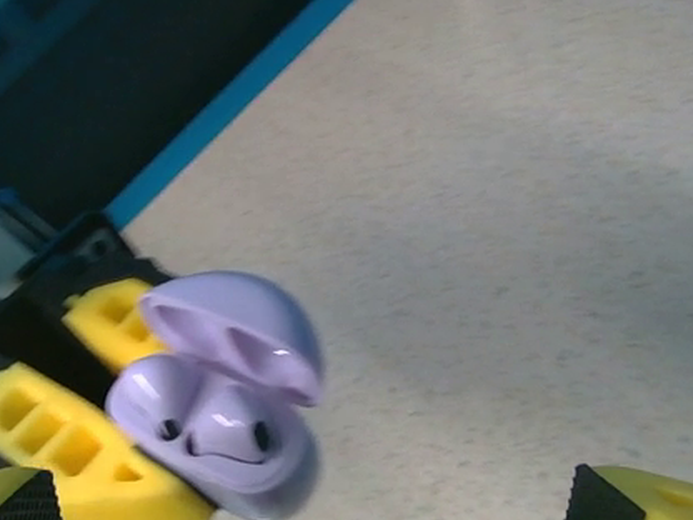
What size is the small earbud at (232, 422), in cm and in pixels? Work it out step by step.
Actual size ≈ 1.3 cm
Edge pixels: (228, 457), (238, 387)
Apparent size = √((238 - 228)² + (457 - 387)²) = 71 px
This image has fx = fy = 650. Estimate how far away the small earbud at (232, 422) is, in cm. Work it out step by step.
Distance = focal length × actual size / apparent size = 650 × 1.3 / 71 = 11.9 cm
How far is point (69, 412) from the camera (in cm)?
15.2
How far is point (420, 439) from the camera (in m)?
0.43
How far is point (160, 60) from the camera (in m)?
0.74
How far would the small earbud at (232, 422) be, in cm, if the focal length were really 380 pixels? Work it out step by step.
Distance = focal length × actual size / apparent size = 380 × 1.3 / 71 = 7.0 cm
